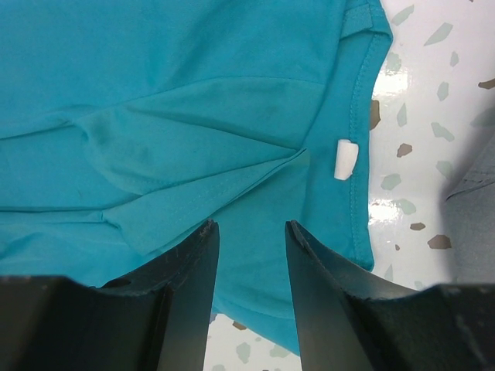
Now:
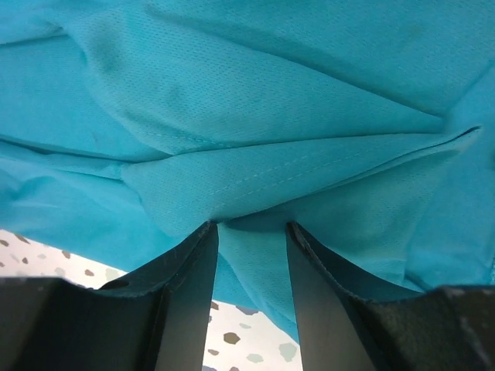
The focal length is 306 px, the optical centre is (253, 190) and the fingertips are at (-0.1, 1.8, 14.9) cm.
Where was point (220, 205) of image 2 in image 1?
[178, 220]
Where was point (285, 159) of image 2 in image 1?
[215, 183]
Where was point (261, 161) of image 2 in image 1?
[201, 187]
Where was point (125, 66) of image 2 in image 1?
[113, 139]
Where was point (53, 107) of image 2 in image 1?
[47, 177]
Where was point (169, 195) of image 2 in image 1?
[142, 222]
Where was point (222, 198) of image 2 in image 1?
[179, 215]
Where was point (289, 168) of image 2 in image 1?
[219, 188]
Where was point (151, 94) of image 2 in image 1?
[129, 155]
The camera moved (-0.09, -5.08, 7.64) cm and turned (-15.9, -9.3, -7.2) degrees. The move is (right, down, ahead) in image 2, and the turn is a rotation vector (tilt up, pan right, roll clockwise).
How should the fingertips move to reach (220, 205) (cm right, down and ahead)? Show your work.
In image 1: (178, 220)
Lens distortion: small
With the camera's turn undone = (178, 220) rotated by (15.9, 9.3, 7.2) degrees = (231, 128)
Parallax in y = 128 - 205 = -77 px
Pixels from centre = 128 - 190 = -62 px
Depth = (focal length * move down - pixels from centre * move ahead) / parallax = (306 * (-5.08) - (-62) * 7.64) / (-77) = (-1554.48 - (-473.68)) / (-77) = -1080.8 / (-77) = 14.0 cm
Right of the camera = (x - centre x) * depth / focal length = (220 - 253) * 14.0 / 306 = -1.5 cm
Down from the camera = (y - centre y) * depth / focal length = (205 - 190) * 14.0 / 306 = 0.7 cm
Offset = (right, down, depth) - fingertips = (-1.5, 0.7, 14.0) - (-0.1, 1.8, 14.9) = (-1.4, -1.1, -0.9) cm
Would the fingertips close on that exact spot? maybe
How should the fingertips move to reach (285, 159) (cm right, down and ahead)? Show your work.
In image 1: (215, 183)
Lens distortion: small
With the camera's turn undone = (215, 183) rotated by (15.9, 9.3, 7.2) degrees = (271, 94)
Parallax in y = 94 - 159 = -65 px
Pixels from centre = 94 - 190 = -96 px
Depth = (focal length * move down - pixels from centre * move ahead) / parallax = (306 * (-5.08) - (-96) * 7.64) / (-65) = (-1554.48 - (-733.44)) / (-65) = -821.04 / (-65) = 12.6 cm
Right of the camera = (x - centre x) * depth / focal length = (285 - 253) * 12.6 / 306 = 1.3 cm
Down from the camera = (y - centre y) * depth / focal length = (159 - 190) * 12.6 / 306 = -1.3 cm
Offset = (right, down, depth) - fingertips = (1.3, -1.3, 12.6) - (-0.1, 1.8, 14.9) = (1.4, -3.1, -2.3) cm
Would the fingertips close on that exact spot? no
